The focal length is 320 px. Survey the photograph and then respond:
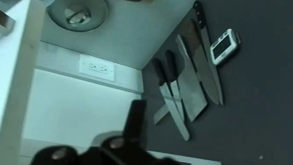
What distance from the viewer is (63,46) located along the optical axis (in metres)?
1.06

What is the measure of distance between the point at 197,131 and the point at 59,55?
0.52 metres

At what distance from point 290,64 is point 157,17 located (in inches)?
19.69

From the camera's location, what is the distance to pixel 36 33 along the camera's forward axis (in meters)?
0.30

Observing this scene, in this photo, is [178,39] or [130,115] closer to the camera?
[130,115]

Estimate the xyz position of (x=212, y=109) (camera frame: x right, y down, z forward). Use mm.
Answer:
(161, 67, 773)

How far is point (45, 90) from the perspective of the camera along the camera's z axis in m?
0.97

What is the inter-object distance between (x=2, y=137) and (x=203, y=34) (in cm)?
71.6

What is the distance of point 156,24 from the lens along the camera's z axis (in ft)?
3.35

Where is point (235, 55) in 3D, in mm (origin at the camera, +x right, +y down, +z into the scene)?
(212, -64, 747)

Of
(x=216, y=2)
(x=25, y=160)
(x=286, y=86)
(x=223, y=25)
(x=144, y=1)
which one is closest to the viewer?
(x=25, y=160)

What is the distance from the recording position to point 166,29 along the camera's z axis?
1.04 meters

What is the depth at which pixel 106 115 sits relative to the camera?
102.7 centimetres

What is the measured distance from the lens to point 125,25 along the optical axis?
3.327ft

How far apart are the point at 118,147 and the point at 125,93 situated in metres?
1.00

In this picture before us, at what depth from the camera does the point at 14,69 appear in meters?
0.26

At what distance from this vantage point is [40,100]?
3.090ft

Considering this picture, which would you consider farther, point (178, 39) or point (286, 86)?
point (178, 39)

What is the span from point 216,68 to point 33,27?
559 millimetres

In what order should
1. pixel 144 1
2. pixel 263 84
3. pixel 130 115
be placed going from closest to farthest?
pixel 130 115
pixel 263 84
pixel 144 1

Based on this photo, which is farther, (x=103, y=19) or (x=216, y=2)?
(x=103, y=19)

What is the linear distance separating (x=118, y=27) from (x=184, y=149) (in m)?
0.44

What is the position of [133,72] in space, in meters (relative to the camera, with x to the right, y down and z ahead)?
(-0.048, -0.036, 1.167)
